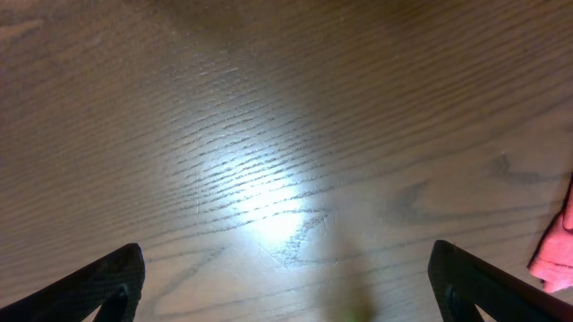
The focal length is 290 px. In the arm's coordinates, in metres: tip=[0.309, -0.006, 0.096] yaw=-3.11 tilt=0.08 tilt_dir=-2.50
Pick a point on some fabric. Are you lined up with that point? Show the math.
Fabric: pixel (551, 264)
Where the gripper would land: (274, 151)
Gap right in the picture ≈ 0.231 m
Gap up in the picture ≈ -0.102 m
Picture right, in the arm's axes = (cos(yaw), sin(yaw)) = (cos(-3.11), sin(-3.11)) = (-1.000, -0.032)
Picture up, in the arm's axes = (-sin(yaw), cos(yaw)) = (0.032, -1.000)
Move = gap right × picture right + gap up × picture up = 0.231 × (-1.000, -0.032) + (-0.102) × (0.032, -1.000) = (-0.234, 0.095) m
Goal = tip + move = (0.309, -0.006) + (-0.234, 0.095) = (0.075, 0.089) m
Distance to move = √((-0.234)² + 0.095²) = 0.253 m
Lined up (within 0.02 m)? 0.253 ≥ 0.02, so no
